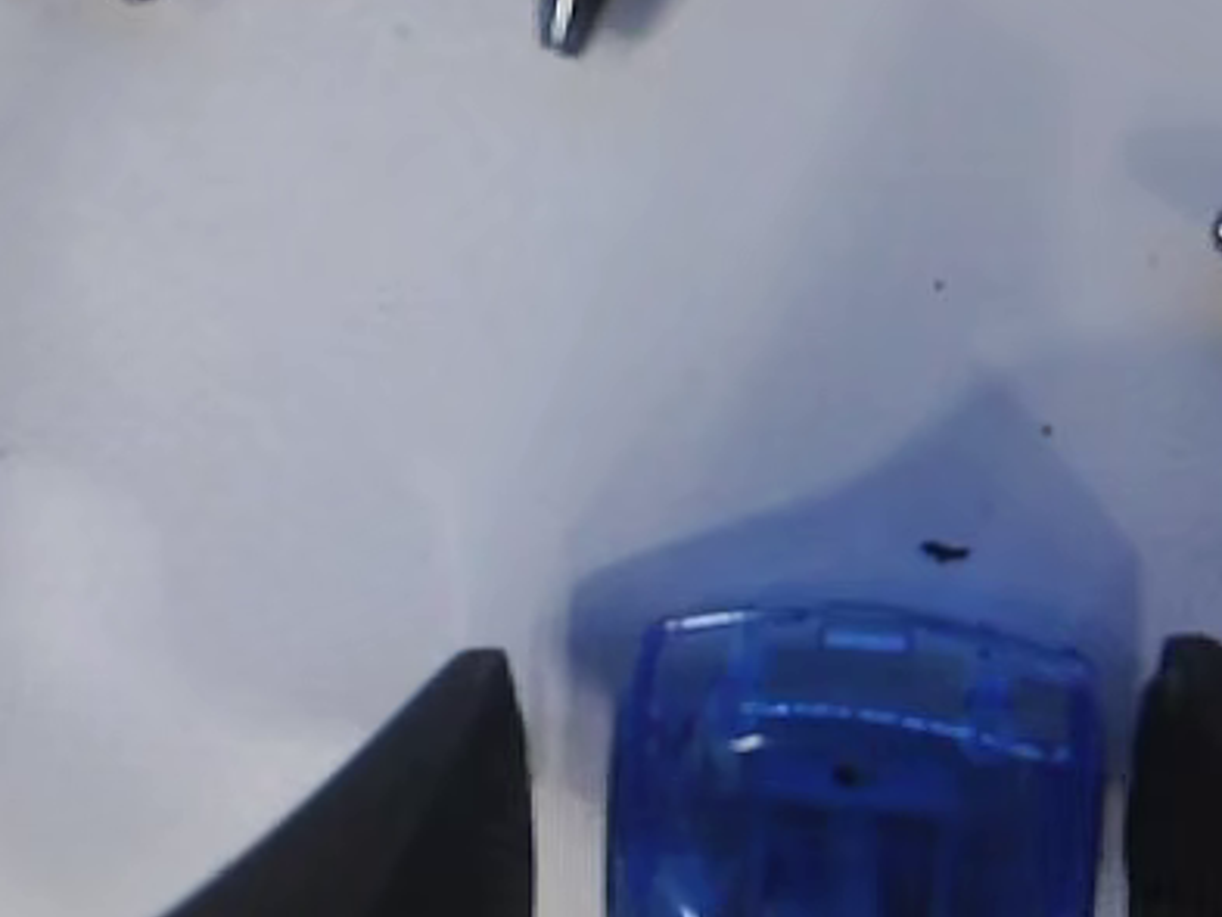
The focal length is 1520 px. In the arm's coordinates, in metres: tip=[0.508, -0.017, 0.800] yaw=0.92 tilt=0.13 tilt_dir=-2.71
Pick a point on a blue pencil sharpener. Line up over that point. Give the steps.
Blue pencil sharpener: pixel (859, 875)
Spot straight below the gripper: (817, 686)
Error right in the picture: about 0.004 m
Error up in the picture: about -0.008 m
Picture right, in the arm's axes = (cos(yaw), sin(yaw)) = (cos(0.92), sin(0.92)) = (0.606, 0.796)
Picture up, in the arm's axes = (-sin(yaw), cos(yaw)) = (-0.796, 0.606)
Move = error right * picture right + error up * picture up = 0.004 * (0.606, 0.796) + (-0.008) * (-0.796, 0.606) = (0.009, -0.002) m
Target = tip + move = (0.508, -0.017) + (0.009, -0.002) = (0.517, -0.019) m
Length of the move = sqrt(0.009^2 + (-0.002)^2) = 0.009 m
Already lined up (within 0.02 m)? 0.009 < 0.02, so yes
